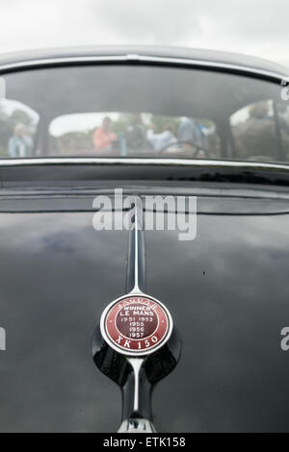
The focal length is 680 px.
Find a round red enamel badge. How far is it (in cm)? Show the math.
Location: (136, 325)
Edge pixels: (101, 326), (171, 324)
Apparent span = √((171 - 101)² + (326 - 324)²) = 70 px
Real span ≈ 5.4 cm
Depth = focal length × real span / apparent span = 680 × 5.4 / 70 = 52.5 cm
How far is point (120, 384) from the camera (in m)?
0.504
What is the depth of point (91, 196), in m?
0.683
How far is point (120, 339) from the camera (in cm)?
51.8
